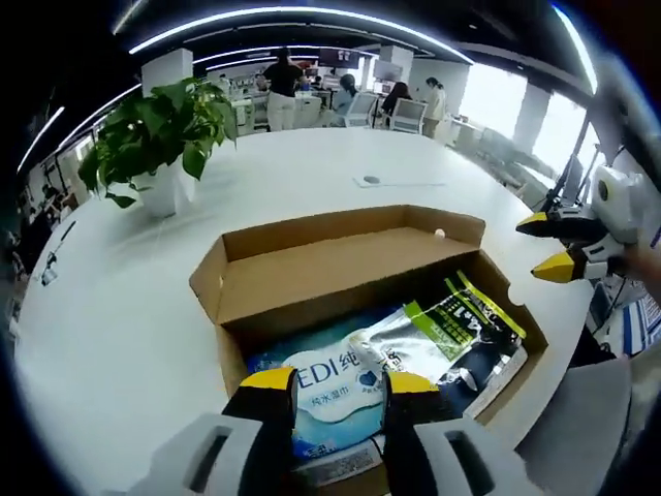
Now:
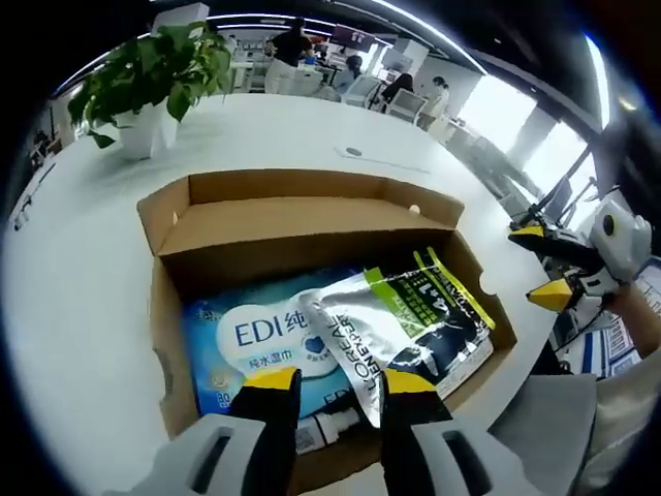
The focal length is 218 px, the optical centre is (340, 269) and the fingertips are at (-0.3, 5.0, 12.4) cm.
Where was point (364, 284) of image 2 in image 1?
[405, 319]
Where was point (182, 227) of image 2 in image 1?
[229, 290]
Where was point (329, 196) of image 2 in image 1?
[358, 234]
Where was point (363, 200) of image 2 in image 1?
[389, 232]
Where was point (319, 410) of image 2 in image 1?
[377, 433]
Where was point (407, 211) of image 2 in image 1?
[433, 236]
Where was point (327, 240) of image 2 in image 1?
[368, 286]
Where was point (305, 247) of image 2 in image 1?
[348, 294]
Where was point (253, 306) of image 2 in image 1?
[309, 352]
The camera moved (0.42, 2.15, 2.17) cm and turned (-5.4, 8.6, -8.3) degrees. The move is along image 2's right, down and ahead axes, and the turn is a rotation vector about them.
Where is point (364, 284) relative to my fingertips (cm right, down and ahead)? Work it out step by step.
Match in image 1: (405, 319)
Lens distortion: too large to triangulate
Depth: about 19.0 cm
Right of the camera = (x - centre x) * depth / focal length = (364 - 340) * 19.0 / 218 = 2.1 cm
Down from the camera = (y - centre y) * depth / focal length = (284 - 269) * 19.0 / 218 = 1.3 cm
Offset = (right, down, depth) - fingertips = (2.1, 1.3, 19.0) - (-0.3, 5.0, 12.4) = (2.4, -3.7, 6.6) cm
Would closing now pinch that exact spot? no
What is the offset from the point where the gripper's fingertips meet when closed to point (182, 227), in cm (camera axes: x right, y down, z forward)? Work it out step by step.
Match in image 1: (229, 290)
Lens distortion: too large to triangulate
Depth: about 14.8 cm
Right of the camera: about -13.6 cm
Down from the camera: about -3.6 cm
Offset = (right, down, depth) - fingertips = (-13.6, -3.6, 14.8) - (-0.3, 5.0, 12.4) = (-13.3, -8.6, 2.4) cm
Would closing now pinch that exact spot? no
